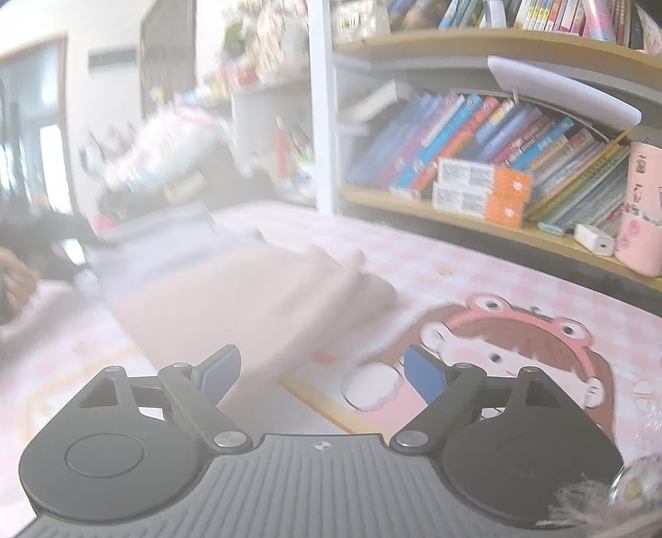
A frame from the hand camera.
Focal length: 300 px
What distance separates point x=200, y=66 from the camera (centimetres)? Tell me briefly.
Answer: Roughly 125 cm.
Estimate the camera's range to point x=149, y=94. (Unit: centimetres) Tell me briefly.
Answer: Its depth is about 184 cm.
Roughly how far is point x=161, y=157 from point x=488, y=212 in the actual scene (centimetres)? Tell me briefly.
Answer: About 66 cm.
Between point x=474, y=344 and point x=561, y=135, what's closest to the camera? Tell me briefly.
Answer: It's point x=474, y=344.
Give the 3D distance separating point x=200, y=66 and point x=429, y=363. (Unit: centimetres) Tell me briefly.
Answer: I get 173 cm.
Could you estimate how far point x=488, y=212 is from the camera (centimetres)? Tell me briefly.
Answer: Looks like 39 cm.
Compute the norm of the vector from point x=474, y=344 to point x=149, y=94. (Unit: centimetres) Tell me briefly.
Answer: approx 262 cm
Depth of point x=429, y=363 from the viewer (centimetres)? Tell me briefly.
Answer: 11 cm or so.
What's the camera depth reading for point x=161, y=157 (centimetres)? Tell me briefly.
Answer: The camera is 60 cm from point x=161, y=157.
